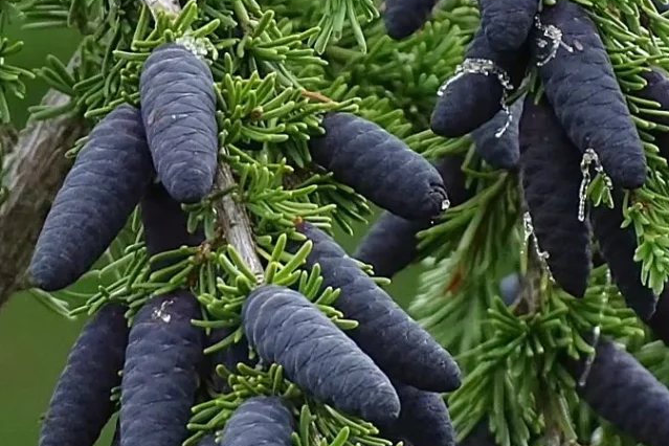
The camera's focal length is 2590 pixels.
### I need the length of the pine cone at [554, 195]. I need it in meters. No need to be exact. Reply in plain English.
I'd put the pine cone at [554, 195] at 0.05 m.

